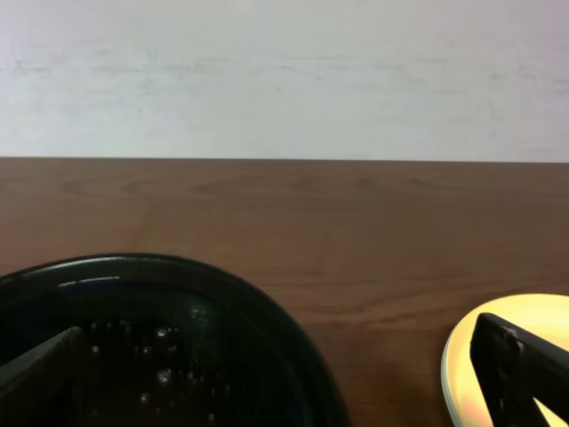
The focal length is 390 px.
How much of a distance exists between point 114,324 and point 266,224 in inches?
7.72

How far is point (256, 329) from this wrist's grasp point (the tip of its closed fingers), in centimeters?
21.5

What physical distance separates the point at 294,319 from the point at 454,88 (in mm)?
429

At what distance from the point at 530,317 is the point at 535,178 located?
33.4 cm

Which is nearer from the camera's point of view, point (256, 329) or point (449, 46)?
point (256, 329)

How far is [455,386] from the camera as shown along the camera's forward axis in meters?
0.25

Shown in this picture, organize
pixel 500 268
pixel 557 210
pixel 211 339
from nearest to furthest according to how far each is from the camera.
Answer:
1. pixel 211 339
2. pixel 500 268
3. pixel 557 210

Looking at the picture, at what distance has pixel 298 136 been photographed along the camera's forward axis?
1.969 feet

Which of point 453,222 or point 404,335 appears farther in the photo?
point 453,222

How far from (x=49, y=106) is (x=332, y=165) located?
44.7 centimetres

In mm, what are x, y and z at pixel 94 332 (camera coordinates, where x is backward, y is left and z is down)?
(-299, 151, 95)

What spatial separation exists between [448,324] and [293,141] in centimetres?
37.1

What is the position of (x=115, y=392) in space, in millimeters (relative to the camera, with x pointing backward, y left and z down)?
(-257, 115, 122)

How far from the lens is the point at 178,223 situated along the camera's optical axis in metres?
0.44

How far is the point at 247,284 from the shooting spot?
33.2cm

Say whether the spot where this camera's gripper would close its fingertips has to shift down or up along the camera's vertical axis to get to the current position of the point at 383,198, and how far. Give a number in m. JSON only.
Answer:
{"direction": "up", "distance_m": 0.054}

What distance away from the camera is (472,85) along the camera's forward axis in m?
0.56

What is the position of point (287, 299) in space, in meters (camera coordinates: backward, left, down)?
(-0.342, -0.002, 0.076)

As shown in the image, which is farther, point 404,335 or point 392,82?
point 392,82

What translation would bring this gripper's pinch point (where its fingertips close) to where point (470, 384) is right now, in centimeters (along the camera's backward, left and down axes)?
(-16.6, -12.8, 8.0)

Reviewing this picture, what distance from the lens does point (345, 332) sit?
311 mm

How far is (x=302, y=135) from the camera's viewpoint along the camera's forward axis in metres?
0.60

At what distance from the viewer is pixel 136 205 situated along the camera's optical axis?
1.568ft

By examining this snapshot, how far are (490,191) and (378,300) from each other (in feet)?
0.92

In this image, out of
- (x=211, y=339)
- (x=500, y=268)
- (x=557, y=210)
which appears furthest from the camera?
(x=557, y=210)

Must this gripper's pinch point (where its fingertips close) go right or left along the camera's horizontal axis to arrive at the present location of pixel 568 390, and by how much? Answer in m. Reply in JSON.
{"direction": "right", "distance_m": 0.052}

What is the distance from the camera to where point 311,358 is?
0.27m
